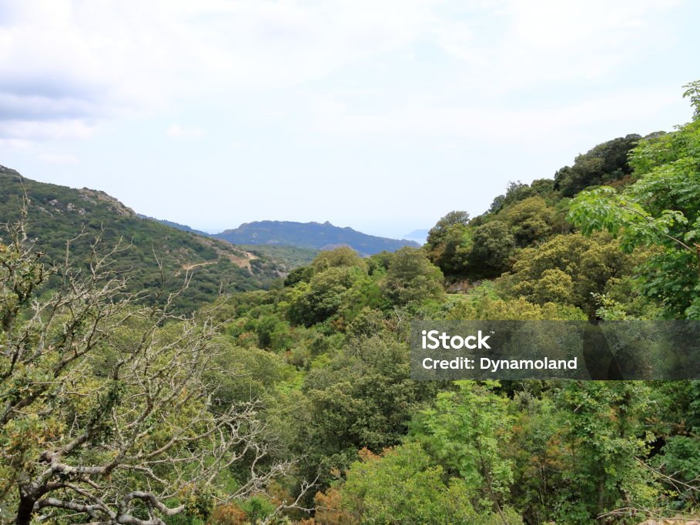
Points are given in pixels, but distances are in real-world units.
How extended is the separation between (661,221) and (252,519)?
1286 centimetres

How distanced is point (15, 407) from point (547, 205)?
42.6m

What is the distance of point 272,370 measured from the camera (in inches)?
1001

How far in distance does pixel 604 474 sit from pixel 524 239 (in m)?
29.9

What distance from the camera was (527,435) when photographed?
1167 cm

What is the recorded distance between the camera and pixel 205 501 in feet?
19.5

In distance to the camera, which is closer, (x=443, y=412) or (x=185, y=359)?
(x=185, y=359)

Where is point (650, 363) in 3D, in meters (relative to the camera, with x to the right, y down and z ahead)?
(5.24, 1.77, 8.10)

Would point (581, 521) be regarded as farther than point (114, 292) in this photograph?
Yes

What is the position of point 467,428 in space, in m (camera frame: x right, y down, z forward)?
(2.50, 3.53, 9.70)

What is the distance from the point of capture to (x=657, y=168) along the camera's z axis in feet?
23.2

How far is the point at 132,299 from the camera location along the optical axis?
6.67 metres

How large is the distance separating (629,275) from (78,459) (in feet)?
70.0

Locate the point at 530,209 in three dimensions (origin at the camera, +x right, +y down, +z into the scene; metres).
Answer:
(14.36, -4.20, 36.62)

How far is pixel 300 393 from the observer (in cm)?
2295

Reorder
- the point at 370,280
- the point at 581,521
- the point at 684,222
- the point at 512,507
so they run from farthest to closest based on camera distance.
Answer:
1. the point at 370,280
2. the point at 512,507
3. the point at 581,521
4. the point at 684,222

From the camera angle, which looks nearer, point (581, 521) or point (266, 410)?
point (581, 521)

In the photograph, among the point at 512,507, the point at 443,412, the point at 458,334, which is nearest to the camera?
the point at 512,507

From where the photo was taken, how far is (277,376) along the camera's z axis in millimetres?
26000

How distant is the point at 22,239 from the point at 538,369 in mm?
14392

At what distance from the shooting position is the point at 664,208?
22.9ft

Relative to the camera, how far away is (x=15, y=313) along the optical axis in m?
5.59

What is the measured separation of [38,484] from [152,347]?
2.24 m
